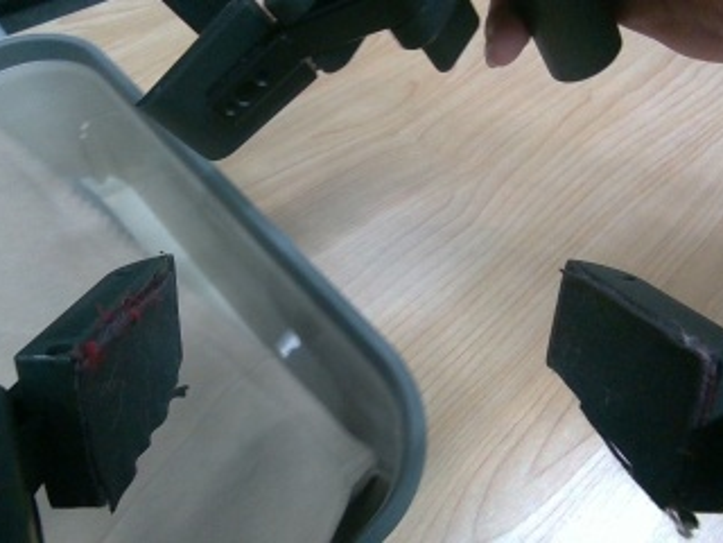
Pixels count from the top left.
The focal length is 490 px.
1. Between the spot at (184, 225) and the spot at (595, 392), what's closest to the camera?
The spot at (595, 392).
2. Quick one: depth of the spot at (107, 168)?
11.1 inches.
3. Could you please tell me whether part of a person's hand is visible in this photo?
Yes, part of a hand can be seen near the top edge.
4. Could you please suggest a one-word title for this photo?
Workspace
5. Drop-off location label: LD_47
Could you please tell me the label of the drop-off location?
The drop-off location label is LD_47.
6. Can you tell how far the tray near (328, 329) is from the camera?
6.5 inches.
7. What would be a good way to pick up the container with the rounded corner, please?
Grip it gently by its rim.
